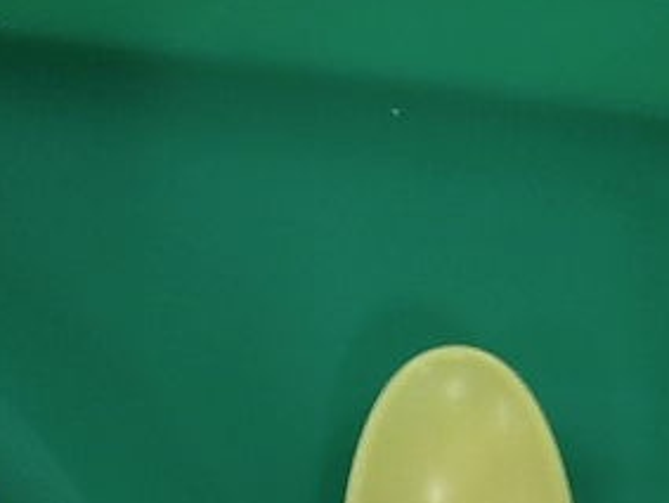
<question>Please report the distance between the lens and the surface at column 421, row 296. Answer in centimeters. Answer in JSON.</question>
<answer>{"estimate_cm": 16.9}</answer>
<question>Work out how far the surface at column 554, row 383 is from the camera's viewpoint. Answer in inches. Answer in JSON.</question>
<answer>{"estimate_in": 6.5}</answer>
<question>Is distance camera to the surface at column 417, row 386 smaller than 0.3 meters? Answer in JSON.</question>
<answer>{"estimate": true}</answer>
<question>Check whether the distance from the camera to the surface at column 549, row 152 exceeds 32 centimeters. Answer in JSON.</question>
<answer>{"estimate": false}</answer>
